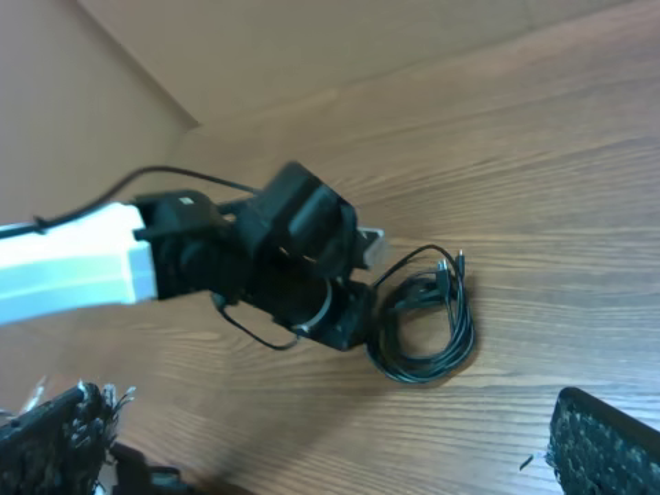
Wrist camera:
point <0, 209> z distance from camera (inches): 34.8
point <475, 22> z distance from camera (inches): 27.7
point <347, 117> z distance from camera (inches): 32.6
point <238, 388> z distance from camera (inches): 24.6
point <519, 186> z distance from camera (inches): 21.6
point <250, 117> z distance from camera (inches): 41.0
